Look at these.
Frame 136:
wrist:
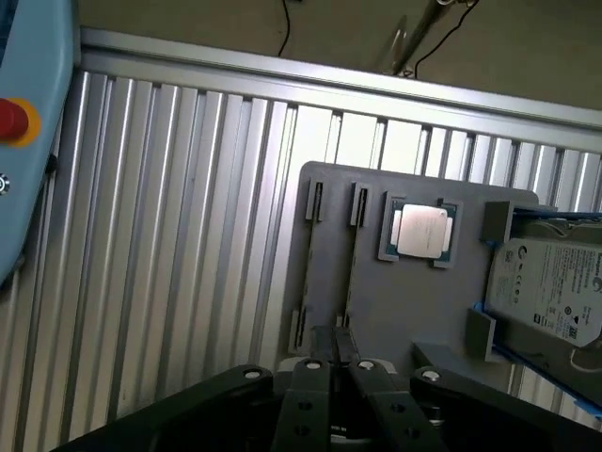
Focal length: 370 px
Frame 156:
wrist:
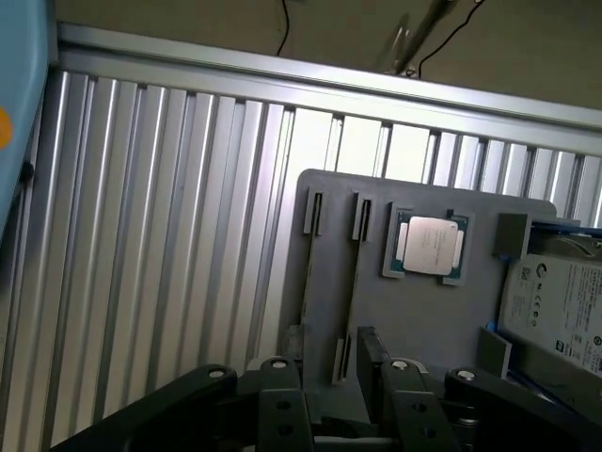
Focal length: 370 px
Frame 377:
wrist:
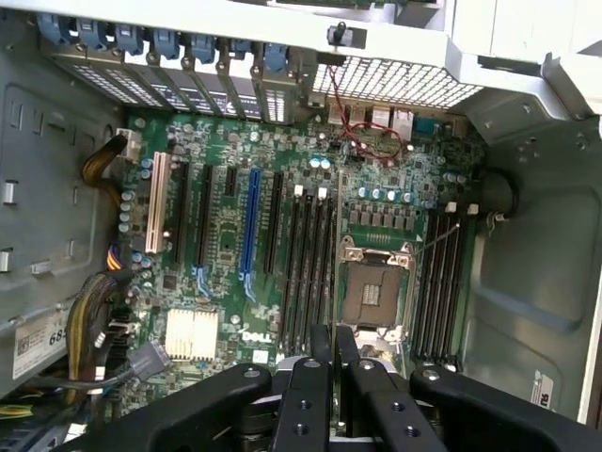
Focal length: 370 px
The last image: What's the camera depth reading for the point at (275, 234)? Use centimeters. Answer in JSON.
{"estimate_cm": 32.8}
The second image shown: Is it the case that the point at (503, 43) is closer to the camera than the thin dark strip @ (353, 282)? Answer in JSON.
{"estimate": false}
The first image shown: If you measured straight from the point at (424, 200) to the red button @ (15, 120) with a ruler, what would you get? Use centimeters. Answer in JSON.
{"estimate_cm": 32.3}
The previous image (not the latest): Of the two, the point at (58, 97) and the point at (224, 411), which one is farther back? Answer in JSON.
{"estimate": "point at (58, 97)"}
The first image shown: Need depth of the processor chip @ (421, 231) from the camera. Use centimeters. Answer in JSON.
{"estimate_cm": 30.4}
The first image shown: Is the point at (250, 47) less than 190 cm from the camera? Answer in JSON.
{"estimate": true}
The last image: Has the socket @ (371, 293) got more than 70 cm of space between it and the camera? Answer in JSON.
{"estimate": false}
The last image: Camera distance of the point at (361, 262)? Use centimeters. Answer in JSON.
{"estimate_cm": 34.1}
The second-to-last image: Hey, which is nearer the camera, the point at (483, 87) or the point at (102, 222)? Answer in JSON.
{"estimate": "point at (102, 222)"}
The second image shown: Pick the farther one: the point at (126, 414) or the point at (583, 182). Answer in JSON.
{"estimate": "point at (583, 182)"}
